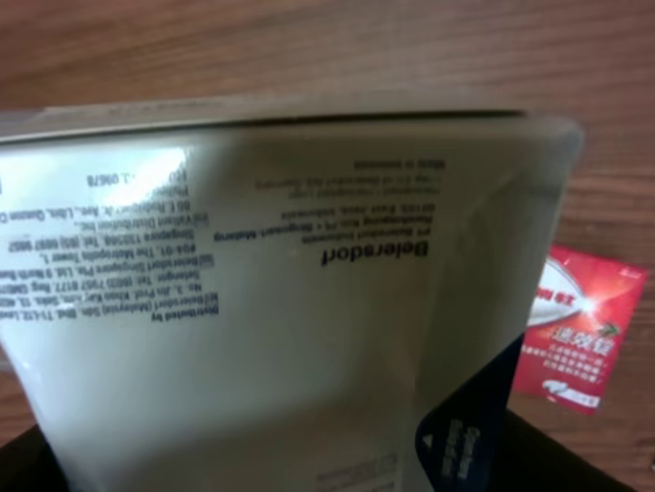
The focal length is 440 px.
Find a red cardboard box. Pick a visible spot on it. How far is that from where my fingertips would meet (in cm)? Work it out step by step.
Where the fingertips would meet: at (278, 407), depth ≈ 9.5 cm
Red cardboard box: at (588, 293), depth ≈ 24.2 cm
Ahead = object depth - fingertip depth = 24.2 - 9.5 = 14.7 cm
Right of the fingertips ≈ 17.1 cm
Down from the fingertips ≈ -0.8 cm
Total distance = √(ahead² + right² + down²) = √(14.7² + 17.1² + (-0.8)²) = 22.6 cm
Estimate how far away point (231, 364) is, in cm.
6.1
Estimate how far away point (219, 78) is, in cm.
29.6
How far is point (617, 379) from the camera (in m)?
0.273
